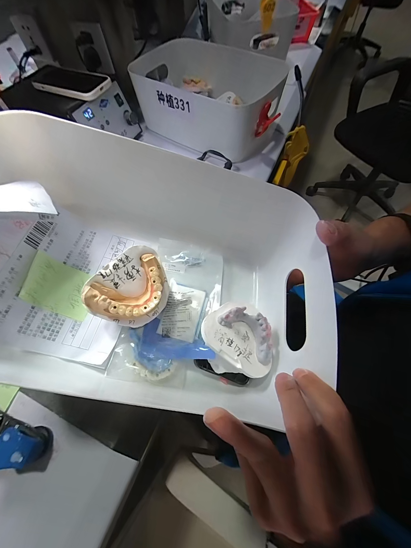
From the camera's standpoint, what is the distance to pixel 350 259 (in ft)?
0.783

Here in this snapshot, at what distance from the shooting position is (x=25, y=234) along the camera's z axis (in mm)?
216

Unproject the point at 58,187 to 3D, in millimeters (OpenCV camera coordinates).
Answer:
(-165, -97, 246)

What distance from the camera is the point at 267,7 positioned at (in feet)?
2.115

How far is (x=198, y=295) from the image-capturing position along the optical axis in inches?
10.36

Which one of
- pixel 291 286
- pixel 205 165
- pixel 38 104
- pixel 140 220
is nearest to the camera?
pixel 205 165

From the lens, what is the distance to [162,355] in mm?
225

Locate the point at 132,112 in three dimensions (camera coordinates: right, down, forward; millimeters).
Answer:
(-165, -361, 490)

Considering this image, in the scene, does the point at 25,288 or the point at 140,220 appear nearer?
the point at 25,288

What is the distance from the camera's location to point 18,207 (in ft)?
0.602

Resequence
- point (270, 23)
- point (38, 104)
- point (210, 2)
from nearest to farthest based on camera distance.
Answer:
point (38, 104) < point (270, 23) < point (210, 2)

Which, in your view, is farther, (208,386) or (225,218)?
(225,218)

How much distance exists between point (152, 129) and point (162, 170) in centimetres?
42.5

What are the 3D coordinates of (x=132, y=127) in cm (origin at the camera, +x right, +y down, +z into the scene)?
(-17.5, -34.8, 52.0)

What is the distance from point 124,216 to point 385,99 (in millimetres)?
1974

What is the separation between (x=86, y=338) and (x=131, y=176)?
0.178 metres

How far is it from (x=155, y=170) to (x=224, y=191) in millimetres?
73

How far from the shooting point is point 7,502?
9.86 inches

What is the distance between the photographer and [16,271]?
0.210m

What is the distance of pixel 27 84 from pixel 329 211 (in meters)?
1.923

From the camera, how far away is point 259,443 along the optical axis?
0.131 meters

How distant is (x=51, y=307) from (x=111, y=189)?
0.144 meters

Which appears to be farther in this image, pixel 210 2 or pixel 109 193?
pixel 210 2
